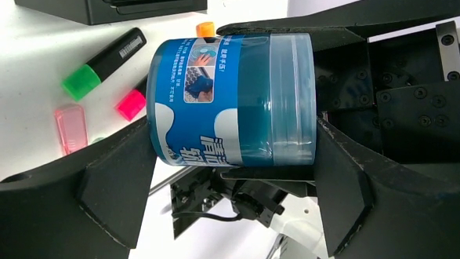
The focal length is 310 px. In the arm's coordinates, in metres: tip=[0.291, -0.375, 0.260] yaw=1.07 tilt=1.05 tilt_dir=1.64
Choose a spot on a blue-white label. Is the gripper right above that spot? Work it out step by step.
Blue-white label: at (196, 122)
Spot straight below the gripper: (22, 48)
Gap right in the picture ≈ -0.028 m, after correcting for the viewing angle (in raw pixels, the point is right of the landing spot)
Gap up in the picture ≈ 0.014 m, after correcting for the viewing angle (in raw pixels, the point is below the landing spot)
Picture right, in the arm's axes = (cos(yaw), sin(yaw)) = (cos(1.07), sin(1.07)) = (0.480, 0.877)
Picture up, in the arm's axes = (-sin(yaw), cos(yaw)) = (-0.877, 0.480)
Move = gap right × picture right + gap up × picture up = -0.028 × (0.480, 0.877) + 0.014 × (-0.877, 0.480) = (-0.026, -0.018) m
Target = tip + move = (0.291, -0.375) + (-0.026, -0.018) = (0.265, -0.393) m
Length of the move = √((-0.026)² + (-0.018)²) = 0.032 m
Lined up (within 0.02 m)? 0.032 ≥ 0.02, so no
